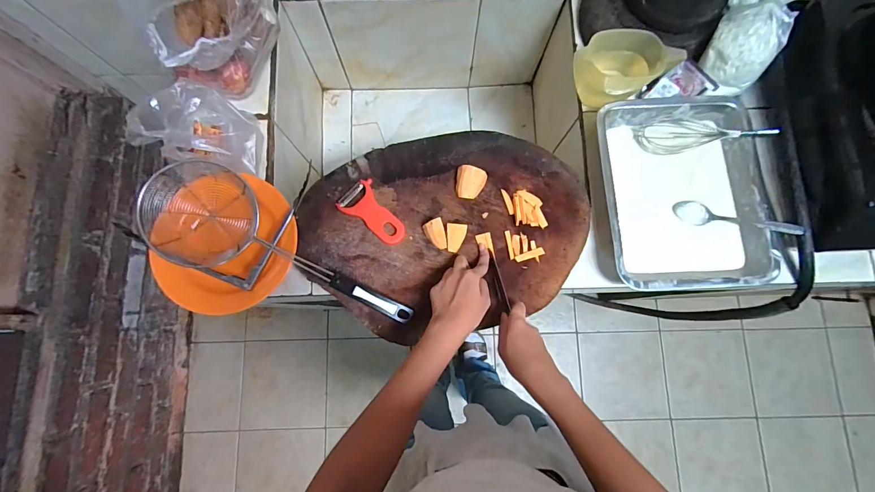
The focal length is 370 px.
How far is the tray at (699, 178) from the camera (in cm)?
59.7
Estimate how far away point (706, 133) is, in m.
0.581
